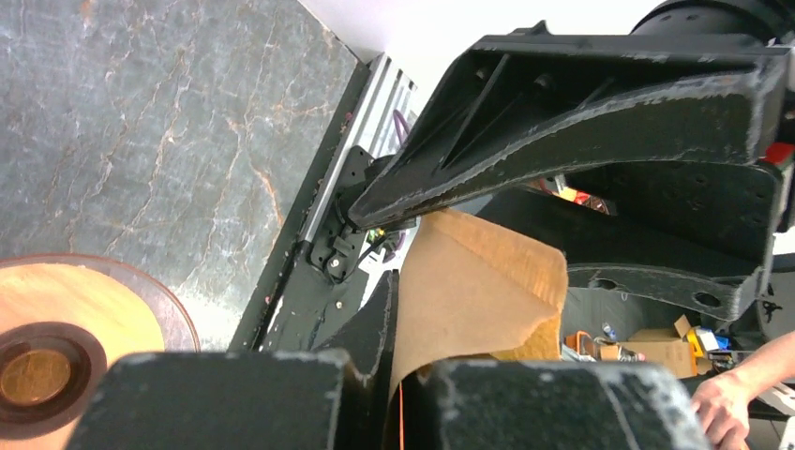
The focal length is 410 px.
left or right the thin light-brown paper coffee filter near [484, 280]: right
